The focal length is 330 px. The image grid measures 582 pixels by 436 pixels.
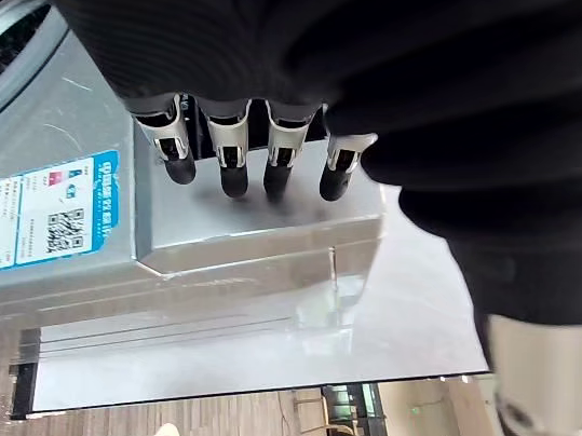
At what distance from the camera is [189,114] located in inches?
7.57

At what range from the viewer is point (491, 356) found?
107 millimetres

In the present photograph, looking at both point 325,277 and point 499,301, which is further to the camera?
point 325,277

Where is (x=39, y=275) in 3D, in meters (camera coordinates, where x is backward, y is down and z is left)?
(-0.175, 0.031, 0.135)

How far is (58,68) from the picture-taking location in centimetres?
22.8

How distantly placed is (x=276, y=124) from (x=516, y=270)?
0.09 m

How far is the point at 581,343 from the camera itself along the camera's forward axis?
84mm

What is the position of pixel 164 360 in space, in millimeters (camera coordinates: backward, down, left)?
(-670, 300, 264)

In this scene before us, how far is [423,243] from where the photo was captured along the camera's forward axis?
2.196 ft

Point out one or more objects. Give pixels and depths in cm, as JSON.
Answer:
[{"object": "label", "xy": [36, 213], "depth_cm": 18.8}]

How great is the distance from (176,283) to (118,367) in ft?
2.07

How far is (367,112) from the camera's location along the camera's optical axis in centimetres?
6.6

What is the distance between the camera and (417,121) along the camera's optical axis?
6.1 centimetres

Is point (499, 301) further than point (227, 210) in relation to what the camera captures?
No

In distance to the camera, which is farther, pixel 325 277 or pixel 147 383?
pixel 147 383

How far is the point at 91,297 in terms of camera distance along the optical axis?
0.20 metres

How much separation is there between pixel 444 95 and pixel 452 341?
0.66m

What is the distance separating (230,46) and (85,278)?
162 mm
